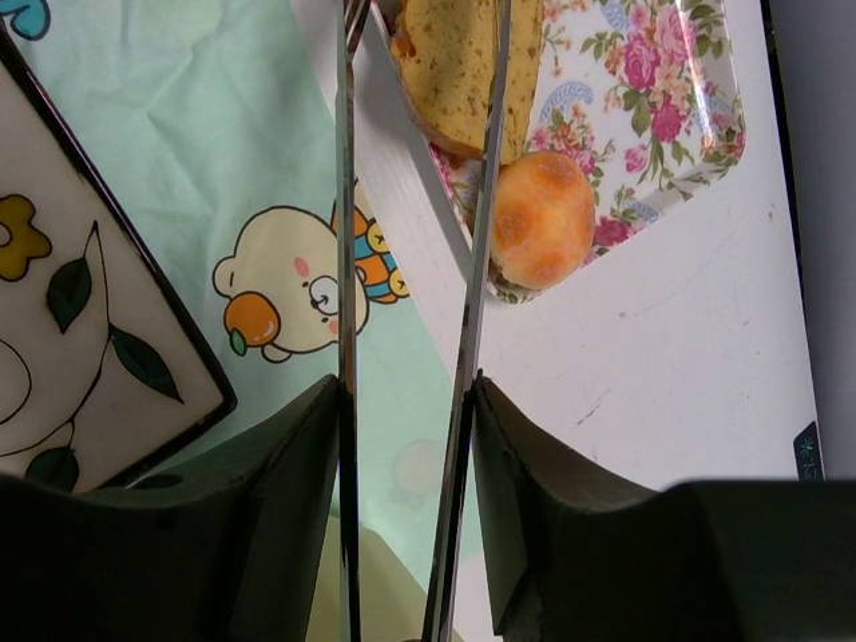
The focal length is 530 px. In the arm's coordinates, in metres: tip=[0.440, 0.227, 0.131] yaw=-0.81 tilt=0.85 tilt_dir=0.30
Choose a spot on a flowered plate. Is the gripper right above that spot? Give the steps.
Flowered plate: at (111, 377)
Spot straight below the gripper: (307, 331)
Offset right in the image ≈ -0.081 m
Offset up in the image ≈ -0.013 m
Image right, in the arm's axes = (cos(yaw), sin(yaw)) = (cos(-0.81), sin(-0.81)) = (0.689, -0.724)
Image up, in the arm's axes = (-sin(yaw), cos(yaw)) = (0.724, 0.689)
Move = offset right · image right + offset up · image up = -0.081 · (0.689, -0.724) + (-0.013) · (0.724, 0.689) = (-0.065, 0.050) m
New position = tip + move = (0.440, 0.227) + (-0.065, 0.050) = (0.375, 0.277) m
Length of the move = √((-0.065)² + 0.050²) = 0.082 m
Lined up (within 0.02 m)? 0.082 ≥ 0.02, so no
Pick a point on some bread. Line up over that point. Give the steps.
Bread: at (542, 234)
Spot straight below the gripper: (307, 331)
Offset right in the image ≈ 0.104 m
Offset up in the image ≈ 0.046 m
Image right, in the arm's axes = (cos(yaw), sin(yaw)) = (cos(-0.81), sin(-0.81)) = (0.689, -0.724)
Image up, in the arm's axes = (-sin(yaw), cos(yaw)) = (0.724, 0.689)
Move = offset right · image right + offset up · image up = 0.104 · (0.689, -0.724) + 0.046 · (0.724, 0.689) = (0.105, -0.044) m
New position = tip + move = (0.440, 0.227) + (0.105, -0.044) = (0.545, 0.183) m
Length of the move = √(0.105² + (-0.044)²) = 0.114 m
Lined up before moving (within 0.02 m)? 0.114 ≥ 0.02, so no
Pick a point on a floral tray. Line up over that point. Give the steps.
Floral tray: at (637, 99)
Spot straight below the gripper: (307, 331)
Offset right in the image ≈ 0.196 m
Offset up in the image ≈ 0.127 m
Image right, in the arm's axes = (cos(yaw), sin(yaw)) = (cos(-0.81), sin(-0.81)) = (0.689, -0.724)
Image up, in the arm's axes = (-sin(yaw), cos(yaw)) = (0.724, 0.689)
Move = offset right · image right + offset up · image up = 0.196 · (0.689, -0.724) + 0.127 · (0.724, 0.689) = (0.227, -0.054) m
New position = tip + move = (0.440, 0.227) + (0.227, -0.054) = (0.667, 0.173) m
Length of the move = √(0.227² + (-0.054)²) = 0.233 m
Lined up before moving (within 0.02 m)? 0.233 ≥ 0.02, so no
